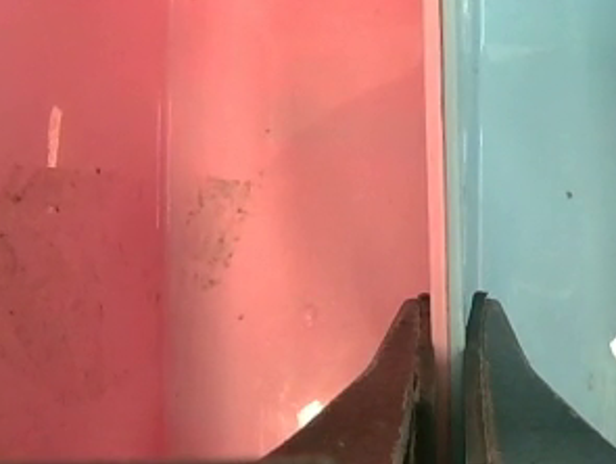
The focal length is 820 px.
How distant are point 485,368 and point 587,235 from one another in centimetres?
8.7

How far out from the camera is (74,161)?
0.529 feet

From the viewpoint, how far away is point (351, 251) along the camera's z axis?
0.176 m

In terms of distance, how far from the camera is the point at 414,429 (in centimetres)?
9.1

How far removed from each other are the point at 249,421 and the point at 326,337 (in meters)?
0.025

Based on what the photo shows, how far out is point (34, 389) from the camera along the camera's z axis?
0.504 feet

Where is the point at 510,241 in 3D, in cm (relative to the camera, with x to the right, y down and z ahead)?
(4.6, 0.2, 18.3)

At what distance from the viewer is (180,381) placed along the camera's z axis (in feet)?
0.612

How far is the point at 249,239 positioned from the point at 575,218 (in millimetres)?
73

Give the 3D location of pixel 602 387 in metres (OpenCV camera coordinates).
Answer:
(0.067, 0.036, 0.181)

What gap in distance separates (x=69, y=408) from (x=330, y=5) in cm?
9.4

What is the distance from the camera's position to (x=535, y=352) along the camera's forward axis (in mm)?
184

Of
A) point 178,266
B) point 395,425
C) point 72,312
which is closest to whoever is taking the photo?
point 395,425

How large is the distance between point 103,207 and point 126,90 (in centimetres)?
2.4

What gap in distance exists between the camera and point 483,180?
0.183 m

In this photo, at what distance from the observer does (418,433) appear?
0.087 metres

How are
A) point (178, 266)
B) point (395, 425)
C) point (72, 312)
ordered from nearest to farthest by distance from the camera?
point (395, 425)
point (72, 312)
point (178, 266)

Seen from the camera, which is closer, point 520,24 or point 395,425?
point 395,425

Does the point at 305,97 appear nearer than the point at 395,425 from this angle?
No

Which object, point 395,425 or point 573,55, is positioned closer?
point 395,425

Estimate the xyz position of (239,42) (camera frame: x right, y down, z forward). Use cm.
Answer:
(-1.4, -4.0, 17.9)

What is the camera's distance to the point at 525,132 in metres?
0.180

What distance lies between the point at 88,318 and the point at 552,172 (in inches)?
4.00
